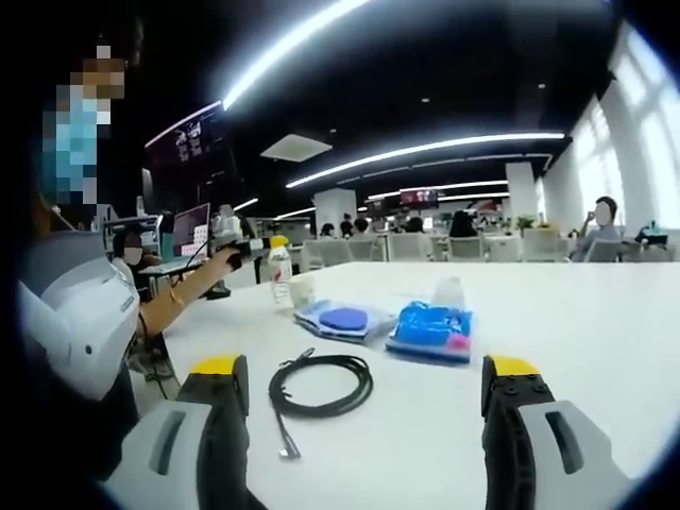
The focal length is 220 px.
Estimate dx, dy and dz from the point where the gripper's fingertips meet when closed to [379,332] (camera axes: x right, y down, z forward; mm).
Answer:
(24, 77, 263)

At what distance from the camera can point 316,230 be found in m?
5.30

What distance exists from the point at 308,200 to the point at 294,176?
71.1 centimetres

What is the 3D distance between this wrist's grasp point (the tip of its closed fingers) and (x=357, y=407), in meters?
0.14

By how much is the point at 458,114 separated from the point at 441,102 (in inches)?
20.06

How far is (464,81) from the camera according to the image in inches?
86.86

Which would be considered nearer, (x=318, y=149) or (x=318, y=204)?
(x=318, y=149)

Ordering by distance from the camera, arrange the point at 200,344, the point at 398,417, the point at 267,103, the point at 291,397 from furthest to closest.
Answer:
the point at 267,103
the point at 200,344
the point at 291,397
the point at 398,417

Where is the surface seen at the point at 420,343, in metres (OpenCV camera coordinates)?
(0.087, 0.123, 0.301)

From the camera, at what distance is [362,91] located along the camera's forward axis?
267.8cm

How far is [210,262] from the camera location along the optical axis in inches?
17.67

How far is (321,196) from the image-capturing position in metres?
5.32

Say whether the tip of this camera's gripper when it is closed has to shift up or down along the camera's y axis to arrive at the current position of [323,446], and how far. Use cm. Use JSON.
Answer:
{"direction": "down", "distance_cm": 11.9}

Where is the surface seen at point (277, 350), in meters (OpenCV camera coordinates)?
(-0.145, 0.161, 0.354)

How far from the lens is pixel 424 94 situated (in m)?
2.67

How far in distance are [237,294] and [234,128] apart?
12.118ft

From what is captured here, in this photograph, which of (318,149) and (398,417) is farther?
(318,149)

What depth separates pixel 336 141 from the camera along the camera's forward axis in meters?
4.21

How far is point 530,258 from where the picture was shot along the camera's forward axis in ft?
7.97

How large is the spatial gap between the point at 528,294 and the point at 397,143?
472.6 cm

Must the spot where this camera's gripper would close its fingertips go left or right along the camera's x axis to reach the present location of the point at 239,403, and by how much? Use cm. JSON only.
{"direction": "left", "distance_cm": 6.3}

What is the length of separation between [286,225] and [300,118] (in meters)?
2.81

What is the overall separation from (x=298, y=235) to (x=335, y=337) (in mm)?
5263

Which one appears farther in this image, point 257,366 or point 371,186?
point 371,186

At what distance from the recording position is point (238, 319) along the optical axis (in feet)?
1.68

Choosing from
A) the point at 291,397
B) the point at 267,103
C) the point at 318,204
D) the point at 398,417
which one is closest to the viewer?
the point at 398,417

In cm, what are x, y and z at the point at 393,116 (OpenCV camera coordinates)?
(59.1, -251.6, 337.4)
